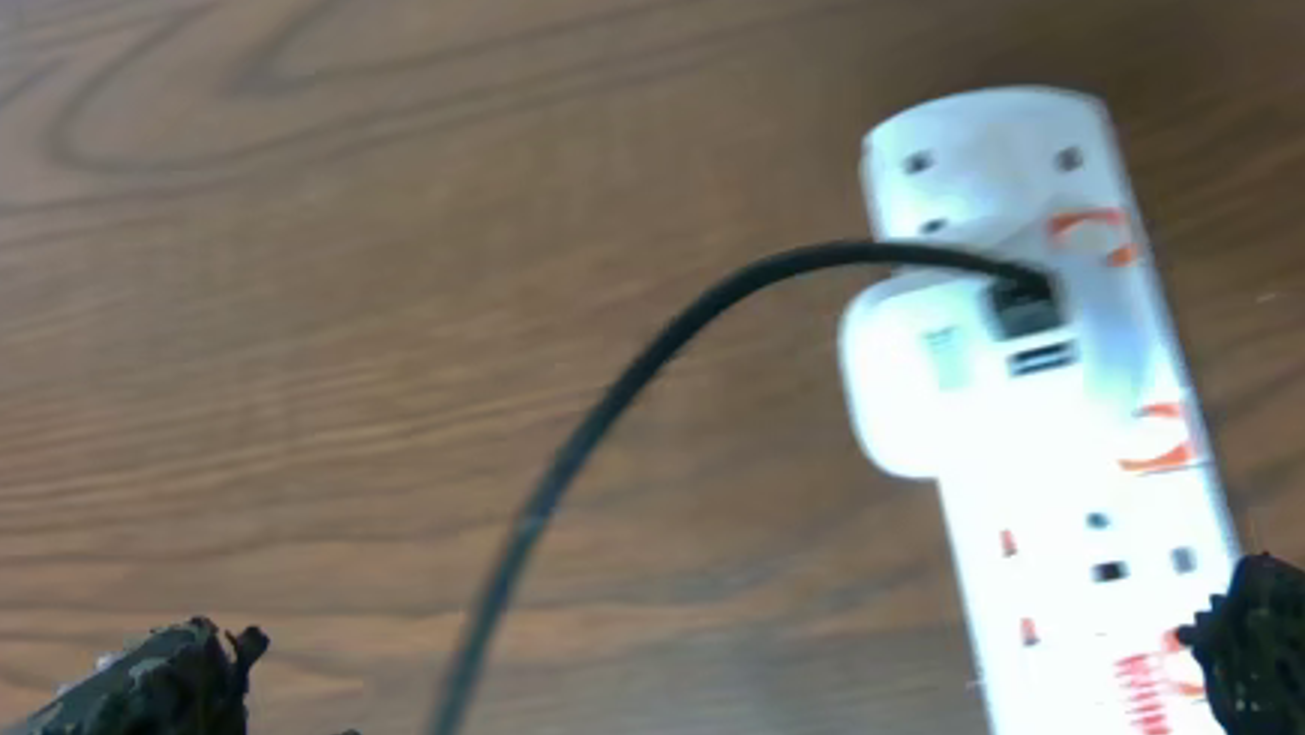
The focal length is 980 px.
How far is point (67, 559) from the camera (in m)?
0.375
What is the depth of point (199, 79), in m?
0.408
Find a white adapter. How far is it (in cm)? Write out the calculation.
Pixel: (1021, 403)
Edges: (948, 525), (1206, 445)
Size in pixels = √((1206 - 948)² + (525 - 445)²) = 270 px
Real size ≈ 6.8 cm
Depth = focal length × real size / size in pixels = 980 × 6.8 / 270 = 24.7 cm
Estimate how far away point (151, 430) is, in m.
0.375
